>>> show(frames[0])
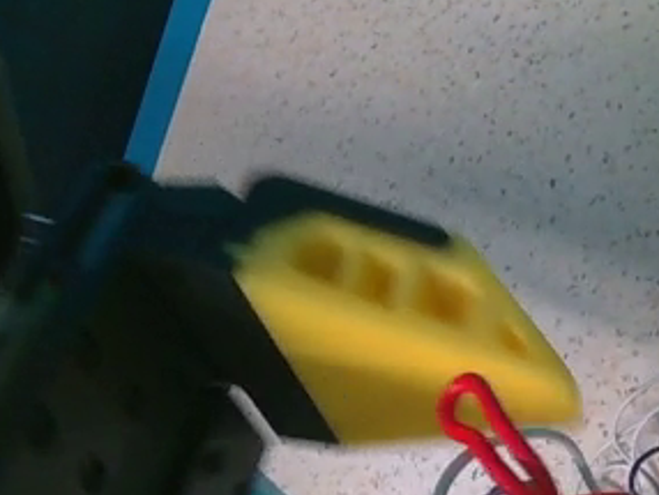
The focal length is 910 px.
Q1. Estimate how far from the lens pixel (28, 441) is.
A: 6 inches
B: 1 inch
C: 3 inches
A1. A

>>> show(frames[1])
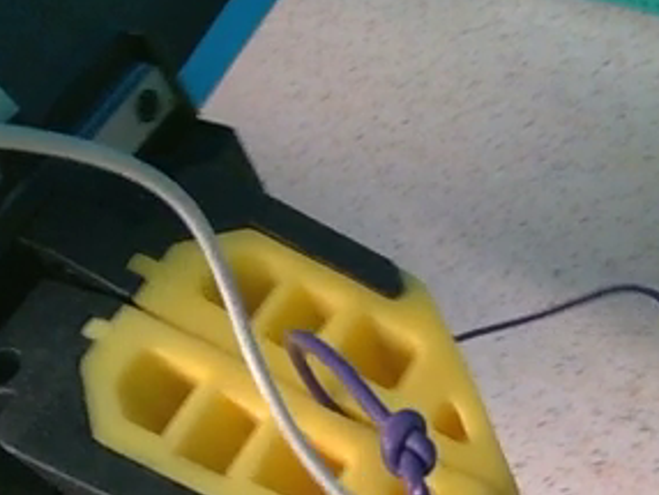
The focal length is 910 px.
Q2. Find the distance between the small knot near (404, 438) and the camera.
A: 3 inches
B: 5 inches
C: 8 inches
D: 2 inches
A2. B

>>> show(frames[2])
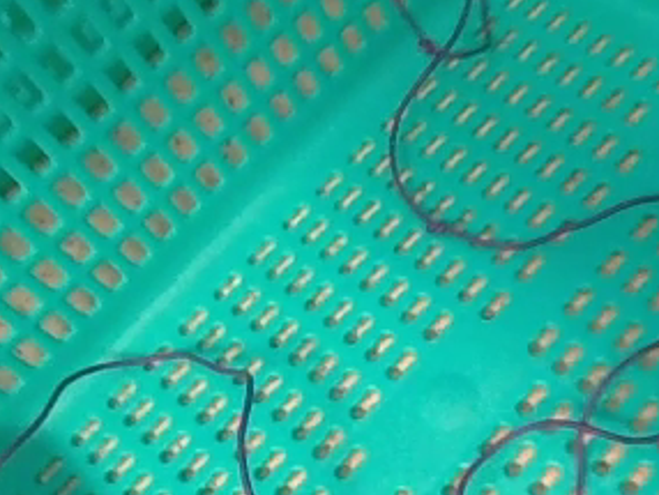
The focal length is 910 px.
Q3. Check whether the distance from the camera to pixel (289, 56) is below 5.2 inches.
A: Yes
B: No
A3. B

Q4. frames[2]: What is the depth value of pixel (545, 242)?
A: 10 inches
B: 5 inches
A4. A

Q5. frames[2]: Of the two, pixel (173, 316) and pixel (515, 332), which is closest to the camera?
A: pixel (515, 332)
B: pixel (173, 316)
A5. A

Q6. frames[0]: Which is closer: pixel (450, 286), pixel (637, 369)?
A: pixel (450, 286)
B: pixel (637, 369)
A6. A

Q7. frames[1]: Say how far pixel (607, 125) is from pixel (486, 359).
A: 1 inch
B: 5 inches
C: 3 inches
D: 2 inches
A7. B

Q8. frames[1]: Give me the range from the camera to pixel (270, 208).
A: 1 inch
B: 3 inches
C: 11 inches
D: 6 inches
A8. D

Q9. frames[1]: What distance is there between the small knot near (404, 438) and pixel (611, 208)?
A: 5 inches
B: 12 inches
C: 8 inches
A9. B

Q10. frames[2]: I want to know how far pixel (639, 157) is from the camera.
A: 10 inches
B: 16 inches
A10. A

